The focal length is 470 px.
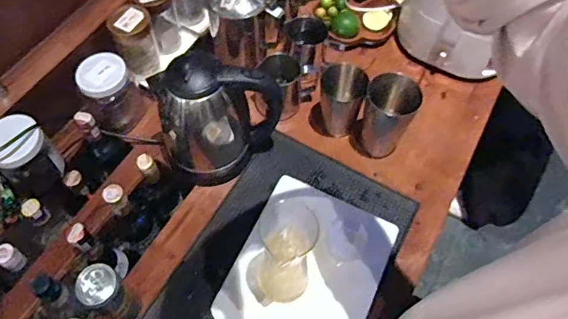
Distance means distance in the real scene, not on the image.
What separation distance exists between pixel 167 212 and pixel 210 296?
0.21m

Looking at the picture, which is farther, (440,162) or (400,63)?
(400,63)

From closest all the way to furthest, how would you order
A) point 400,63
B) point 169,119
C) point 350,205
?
1. point 169,119
2. point 350,205
3. point 400,63

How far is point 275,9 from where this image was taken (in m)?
0.79

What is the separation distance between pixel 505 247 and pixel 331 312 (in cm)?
93.4

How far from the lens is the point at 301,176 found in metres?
0.85

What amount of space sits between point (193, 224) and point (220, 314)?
15.5cm

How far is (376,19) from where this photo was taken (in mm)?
997

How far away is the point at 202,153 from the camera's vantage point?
2.629 ft

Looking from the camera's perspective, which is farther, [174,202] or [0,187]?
[174,202]

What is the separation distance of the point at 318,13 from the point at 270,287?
57.3 centimetres

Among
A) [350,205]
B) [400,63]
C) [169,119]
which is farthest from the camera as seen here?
[400,63]

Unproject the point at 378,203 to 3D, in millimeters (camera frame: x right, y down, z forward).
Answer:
(154, 71, 832)

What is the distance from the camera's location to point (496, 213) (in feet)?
4.83

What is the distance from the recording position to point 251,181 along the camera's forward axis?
0.85 metres

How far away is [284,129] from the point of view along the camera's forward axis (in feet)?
2.92

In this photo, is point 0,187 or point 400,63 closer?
point 0,187

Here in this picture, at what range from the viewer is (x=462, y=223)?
1.49m

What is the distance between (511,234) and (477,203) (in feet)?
0.40

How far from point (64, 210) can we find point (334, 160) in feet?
1.62

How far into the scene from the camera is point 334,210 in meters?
0.80

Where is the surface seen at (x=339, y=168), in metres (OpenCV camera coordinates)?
(0.095, 0.012, 0.866)

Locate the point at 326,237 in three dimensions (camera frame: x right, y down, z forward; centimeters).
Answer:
(6.4, 12.2, 78.7)
